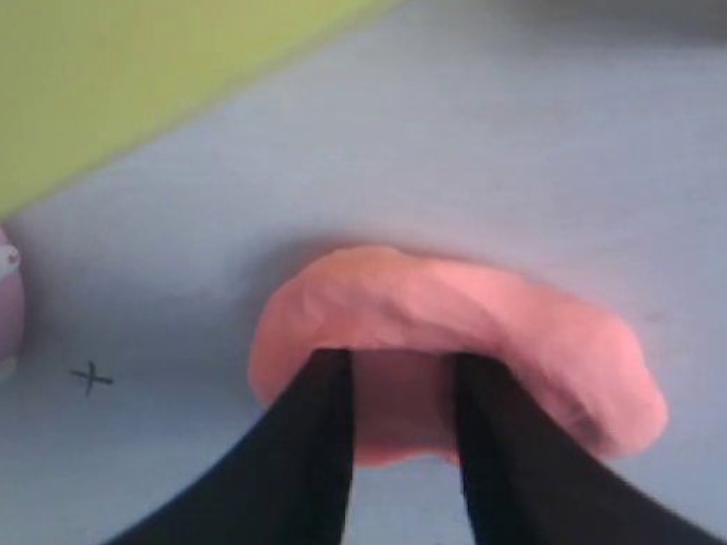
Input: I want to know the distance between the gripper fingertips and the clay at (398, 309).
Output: 0.019 m away.
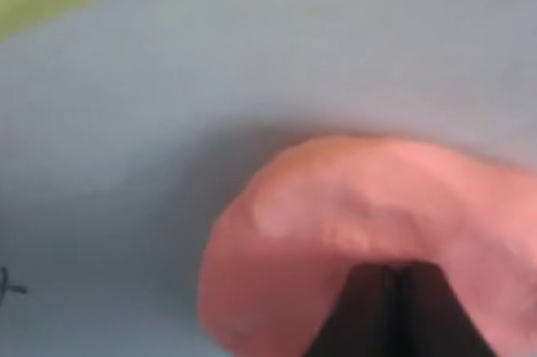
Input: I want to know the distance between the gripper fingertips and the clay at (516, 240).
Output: 0.022 m away.
